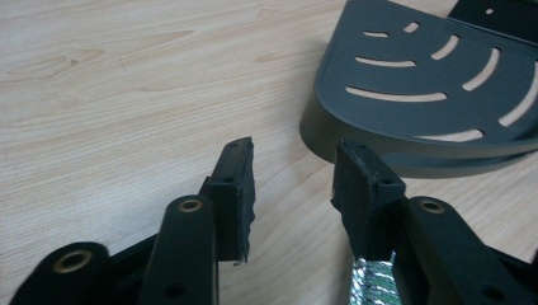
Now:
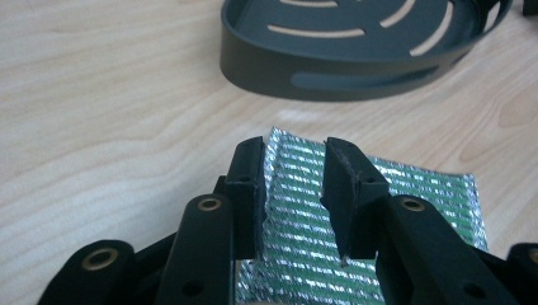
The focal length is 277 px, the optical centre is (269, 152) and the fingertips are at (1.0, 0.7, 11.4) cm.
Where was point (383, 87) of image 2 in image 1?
[472, 167]
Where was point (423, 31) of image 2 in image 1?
[511, 96]
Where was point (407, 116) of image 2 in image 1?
[503, 198]
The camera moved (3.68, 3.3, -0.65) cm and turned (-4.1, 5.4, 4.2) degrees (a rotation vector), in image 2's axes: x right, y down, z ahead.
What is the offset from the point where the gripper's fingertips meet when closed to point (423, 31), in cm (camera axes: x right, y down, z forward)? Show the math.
In image 1: (511, 96)
Lens distortion: small
Without the rotation = (511, 96) rotated by (4.1, -5.4, -4.2) degrees = (467, 64)
Parallax in x = 467 - 423 = 44 px
Pixels from centre = 467 - 269 = 198 px
Depth = (focal length · move right - pixels from centre · move ahead) / parallax = (277 · 3.68 - 198 · (-0.65)) / 44 = (1019.36 - (-128.7)) / 44 = 1148.06 / 44 = 26.1 cm
Right of the camera ≈ 14.7 cm
Down from the camera ≈ -11.6 cm
Offset = (right, down, depth) - fingertips = (14.7, -11.6, 26.1) - (1.0, 0.7, 11.4) = (13.7, -12.3, 14.7) cm
Is that point where the fingertips would close? no
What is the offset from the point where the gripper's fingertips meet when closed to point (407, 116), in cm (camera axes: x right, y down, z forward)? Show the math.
In image 1: (503, 198)
Lens distortion: small
Without the rotation = (503, 198) rotated by (4.1, -5.4, -4.2) degrees = (462, 160)
Parallax in x = 462 - 407 = 55 px
Pixels from centre = 462 - 269 = 193 px
Depth = (focal length · move right - pixels from centre · move ahead) / parallax = (277 · 3.68 - 193 · (-0.65)) / 55 = (1019.36 - (-125.45)) / 55 = 1144.81 / 55 = 20.8 cm
Right of the camera ≈ 10.6 cm
Down from the camera ≈ -2.8 cm
Offset = (right, down, depth) - fingertips = (10.6, -2.8, 20.8) - (1.0, 0.7, 11.4) = (9.6, -3.5, 9.4) cm
Is that point where the fingertips would close? no
